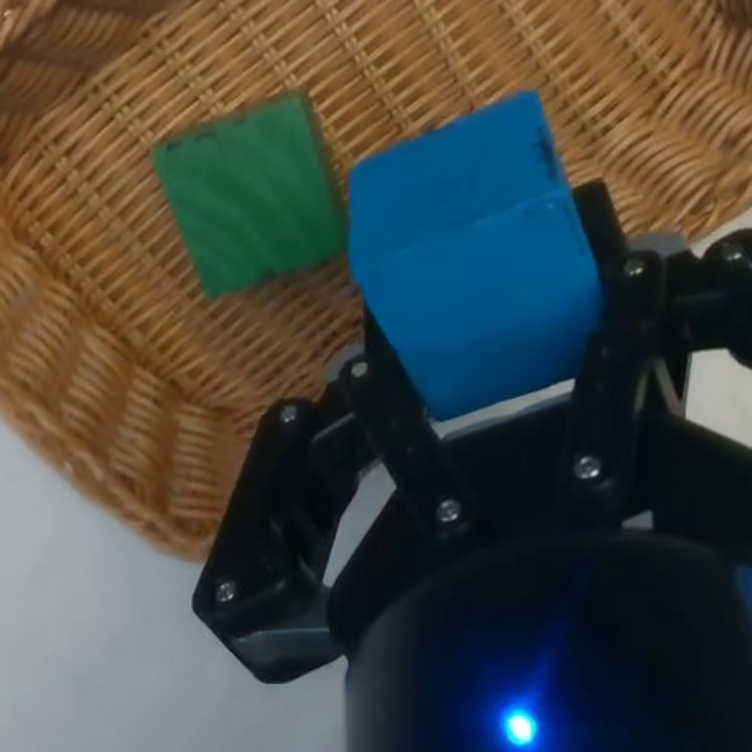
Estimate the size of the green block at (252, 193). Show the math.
True size: about 4.9 cm
Opposite edges: (226, 119), (281, 273)
Size in the image = sqrt((281 - 226)^2 + (273 - 119)^2) = 164 px
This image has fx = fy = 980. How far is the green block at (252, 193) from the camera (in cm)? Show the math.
Distance = focal length * true size / size in the image = 980 * 4.9 / 164 = 29.3 cm
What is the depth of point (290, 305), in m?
0.370
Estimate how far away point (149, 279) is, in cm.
36.9
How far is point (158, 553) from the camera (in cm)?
42.8
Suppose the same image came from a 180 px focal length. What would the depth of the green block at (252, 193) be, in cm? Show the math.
Distance = focal length * true size / size in the image = 180 * 4.9 / 164 = 5.4 cm
